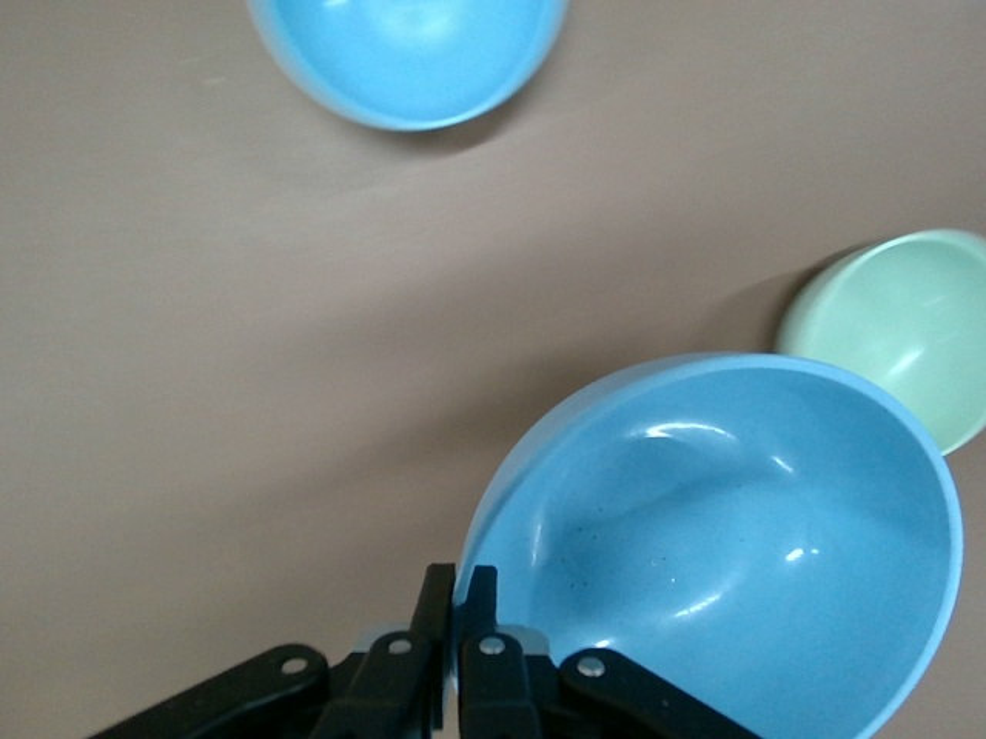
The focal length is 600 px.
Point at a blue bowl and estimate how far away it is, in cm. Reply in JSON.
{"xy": [737, 522], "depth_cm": 19.2}
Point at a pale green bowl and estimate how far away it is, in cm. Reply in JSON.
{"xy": [895, 314], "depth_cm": 35.9}
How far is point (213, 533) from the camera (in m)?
0.361
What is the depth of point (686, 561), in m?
0.194
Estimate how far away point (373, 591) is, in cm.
38.2
